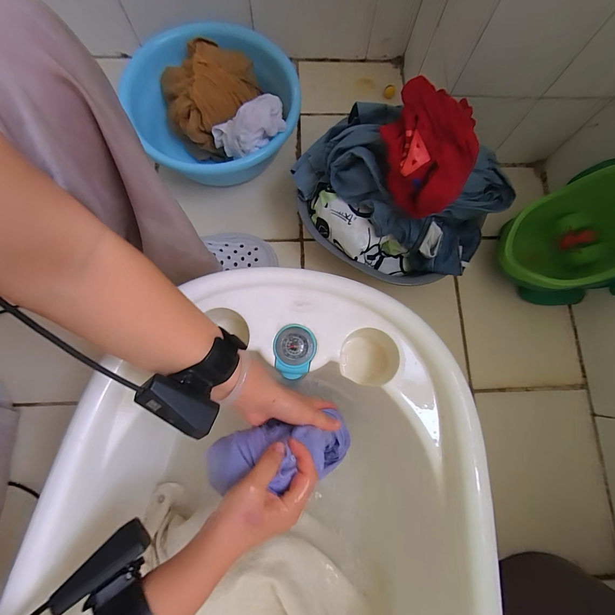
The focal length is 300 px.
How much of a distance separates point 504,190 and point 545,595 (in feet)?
1.998

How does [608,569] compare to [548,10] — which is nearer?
[548,10]

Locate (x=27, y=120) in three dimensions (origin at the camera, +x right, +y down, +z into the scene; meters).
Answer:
(-0.172, -0.115, 0.186)

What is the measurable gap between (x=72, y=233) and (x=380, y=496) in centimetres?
48.6

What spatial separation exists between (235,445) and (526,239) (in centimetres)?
58.8

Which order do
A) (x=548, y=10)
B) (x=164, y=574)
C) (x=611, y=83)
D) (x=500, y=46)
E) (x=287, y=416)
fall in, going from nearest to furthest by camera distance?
(x=164, y=574)
(x=287, y=416)
(x=548, y=10)
(x=500, y=46)
(x=611, y=83)

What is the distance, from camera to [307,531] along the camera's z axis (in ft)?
1.446

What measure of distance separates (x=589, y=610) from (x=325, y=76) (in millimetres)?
1063

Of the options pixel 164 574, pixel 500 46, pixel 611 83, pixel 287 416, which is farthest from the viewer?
pixel 611 83

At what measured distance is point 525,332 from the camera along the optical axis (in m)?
0.599

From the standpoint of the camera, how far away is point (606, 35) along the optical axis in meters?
0.427

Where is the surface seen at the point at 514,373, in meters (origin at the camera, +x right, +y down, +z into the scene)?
(0.391, 0.125, 0.572)

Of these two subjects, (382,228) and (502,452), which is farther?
(502,452)

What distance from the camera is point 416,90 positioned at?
14.31 inches

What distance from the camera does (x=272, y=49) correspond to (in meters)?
0.558

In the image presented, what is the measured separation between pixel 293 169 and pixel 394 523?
57.1cm

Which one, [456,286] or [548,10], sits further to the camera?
[456,286]

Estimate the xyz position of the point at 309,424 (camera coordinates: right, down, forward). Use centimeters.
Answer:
(0.3, 14.3, 36.9)

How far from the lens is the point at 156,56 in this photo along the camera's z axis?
639 millimetres

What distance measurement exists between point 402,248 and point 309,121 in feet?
1.340

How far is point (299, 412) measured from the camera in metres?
0.361

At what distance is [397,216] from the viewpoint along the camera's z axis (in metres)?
0.438

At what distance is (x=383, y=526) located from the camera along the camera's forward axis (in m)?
0.437
